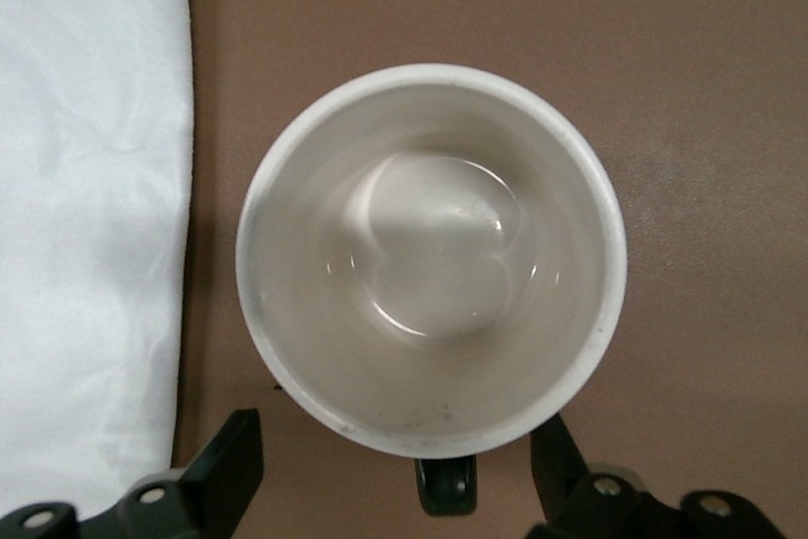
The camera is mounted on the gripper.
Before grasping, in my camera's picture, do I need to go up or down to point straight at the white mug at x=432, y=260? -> up
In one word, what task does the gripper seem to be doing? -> Grasping
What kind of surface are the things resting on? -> A plain brown surface
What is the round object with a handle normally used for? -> Holding drinks
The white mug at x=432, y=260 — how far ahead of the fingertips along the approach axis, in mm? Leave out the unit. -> 42
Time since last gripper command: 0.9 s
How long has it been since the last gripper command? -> It has been 0.9 seconds since the last gripper command.
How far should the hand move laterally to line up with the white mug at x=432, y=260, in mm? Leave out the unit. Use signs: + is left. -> -12
